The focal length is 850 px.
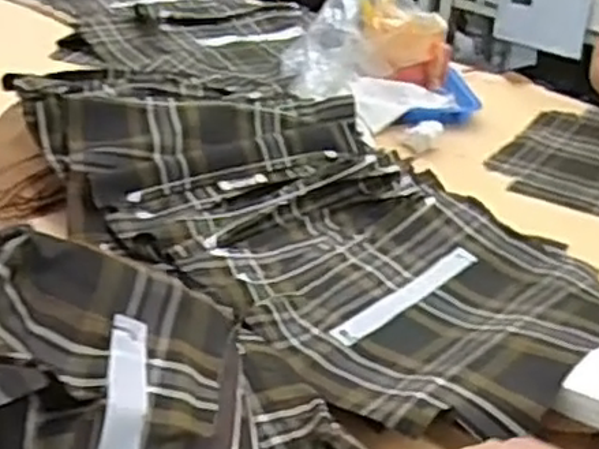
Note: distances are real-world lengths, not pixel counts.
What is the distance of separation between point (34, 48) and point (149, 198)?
63.7 cm

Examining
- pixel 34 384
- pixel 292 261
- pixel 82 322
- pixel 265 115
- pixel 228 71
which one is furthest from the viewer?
pixel 228 71

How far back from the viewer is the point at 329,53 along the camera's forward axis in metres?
1.238

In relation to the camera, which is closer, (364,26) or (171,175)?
(171,175)

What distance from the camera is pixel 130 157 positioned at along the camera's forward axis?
97.9cm

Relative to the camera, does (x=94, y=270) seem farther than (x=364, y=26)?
No

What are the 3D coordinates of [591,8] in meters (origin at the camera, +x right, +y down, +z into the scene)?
(0.832, -0.614, 2.428)

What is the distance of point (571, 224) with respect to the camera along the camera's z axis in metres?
1.012

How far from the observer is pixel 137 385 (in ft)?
1.756

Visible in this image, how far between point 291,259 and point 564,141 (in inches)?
21.61

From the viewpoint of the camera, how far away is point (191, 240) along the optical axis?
2.896 ft

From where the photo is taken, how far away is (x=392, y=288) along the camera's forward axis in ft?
2.772

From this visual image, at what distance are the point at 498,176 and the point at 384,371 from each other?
0.486m

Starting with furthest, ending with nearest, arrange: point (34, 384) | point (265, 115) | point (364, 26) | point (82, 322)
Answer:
point (364, 26)
point (265, 115)
point (82, 322)
point (34, 384)

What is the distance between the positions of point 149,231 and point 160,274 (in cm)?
25.3

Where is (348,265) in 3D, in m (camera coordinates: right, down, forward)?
(0.050, 0.042, 0.866)

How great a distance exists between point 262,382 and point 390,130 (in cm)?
64.5

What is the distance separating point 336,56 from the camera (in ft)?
4.079

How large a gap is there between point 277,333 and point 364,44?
629mm

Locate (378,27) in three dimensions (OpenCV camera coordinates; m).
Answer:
(0.111, -0.274, 1.196)

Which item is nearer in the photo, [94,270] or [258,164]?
[94,270]

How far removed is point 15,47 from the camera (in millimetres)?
1473

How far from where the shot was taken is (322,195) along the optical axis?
3.321ft
